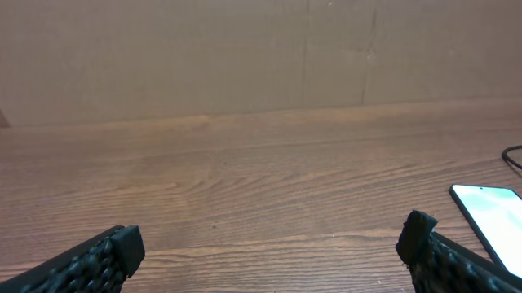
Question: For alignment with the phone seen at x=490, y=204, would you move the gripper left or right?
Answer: right

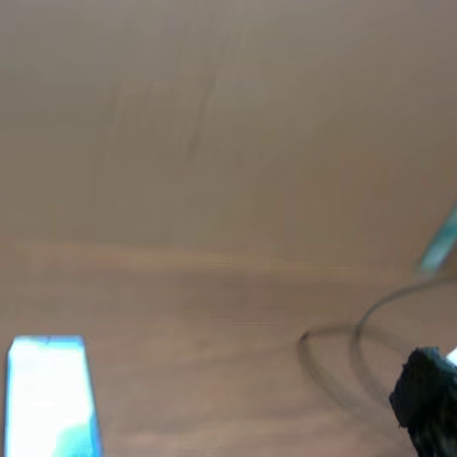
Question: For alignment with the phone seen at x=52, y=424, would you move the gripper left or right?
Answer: left

